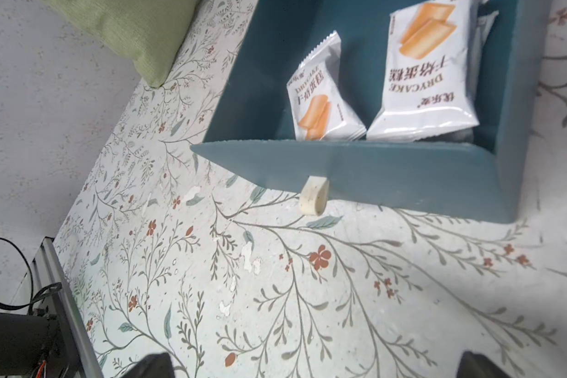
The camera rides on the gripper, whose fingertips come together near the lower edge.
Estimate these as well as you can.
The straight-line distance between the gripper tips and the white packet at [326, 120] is 0.150 m.
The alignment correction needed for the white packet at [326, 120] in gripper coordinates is 0.006 m right and 0.039 m up.
